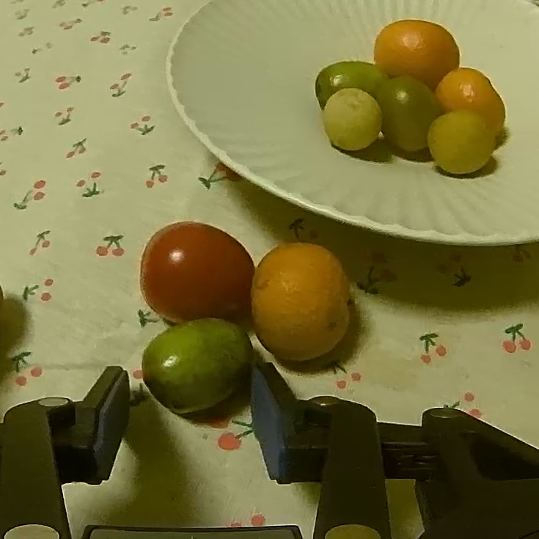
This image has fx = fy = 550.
The breadth of the green fruit is about 33 millimetres.
In terms of distance to the camera, between the orange and the white plate the larger belongs to the white plate.
A straight line from the red tomato seen at column 197, row 272 to the orange seen at column 300, row 301 would be 33 millimetres long.
